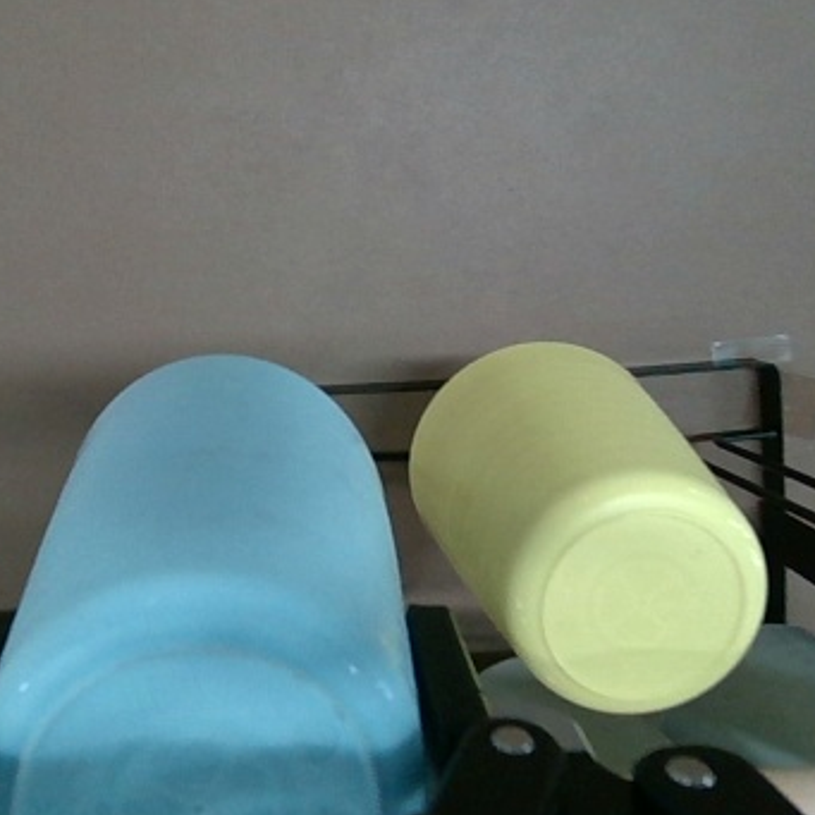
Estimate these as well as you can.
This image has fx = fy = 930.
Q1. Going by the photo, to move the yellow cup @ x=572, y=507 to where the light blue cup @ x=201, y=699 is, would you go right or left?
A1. left

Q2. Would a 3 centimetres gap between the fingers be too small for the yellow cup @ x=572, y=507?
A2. Yes.

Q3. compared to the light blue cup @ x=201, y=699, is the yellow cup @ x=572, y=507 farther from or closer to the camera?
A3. farther

